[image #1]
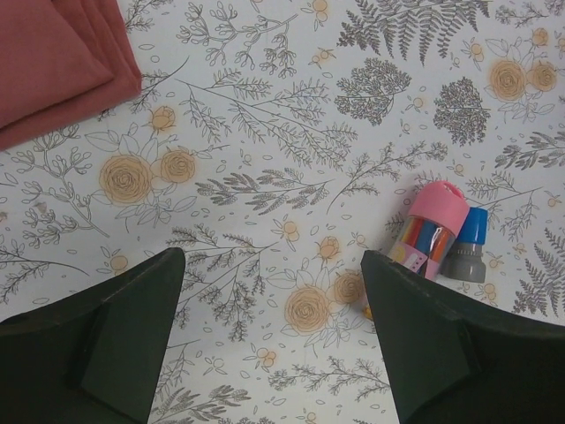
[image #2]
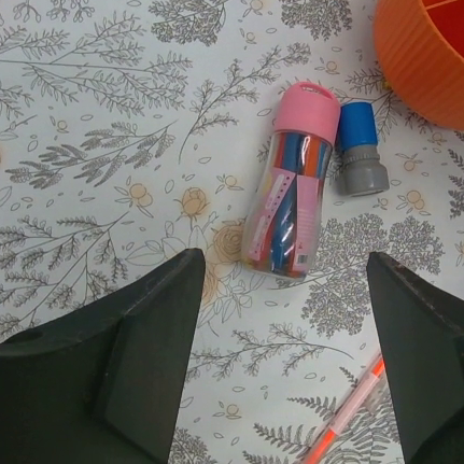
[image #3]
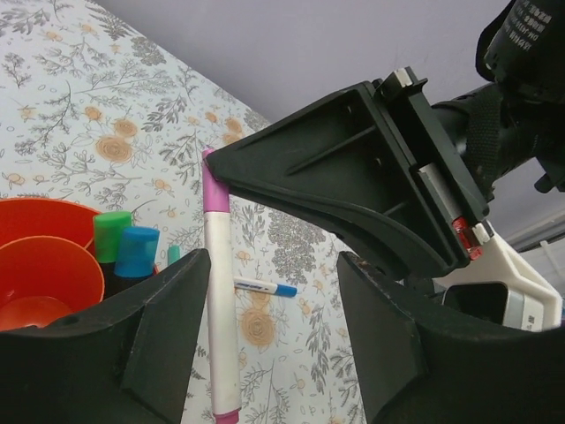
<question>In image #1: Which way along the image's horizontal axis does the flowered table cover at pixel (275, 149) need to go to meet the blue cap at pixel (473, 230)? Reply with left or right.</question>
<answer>right</answer>
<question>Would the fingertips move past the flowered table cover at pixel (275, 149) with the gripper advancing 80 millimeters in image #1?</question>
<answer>No</answer>
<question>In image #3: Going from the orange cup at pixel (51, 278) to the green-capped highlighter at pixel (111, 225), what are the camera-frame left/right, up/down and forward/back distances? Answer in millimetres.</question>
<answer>38 right, 36 up, 4 forward</answer>
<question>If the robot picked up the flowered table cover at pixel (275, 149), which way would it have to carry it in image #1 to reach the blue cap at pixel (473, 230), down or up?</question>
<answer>down</answer>
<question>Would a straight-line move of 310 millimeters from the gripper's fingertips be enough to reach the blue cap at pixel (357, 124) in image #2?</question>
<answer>Yes</answer>
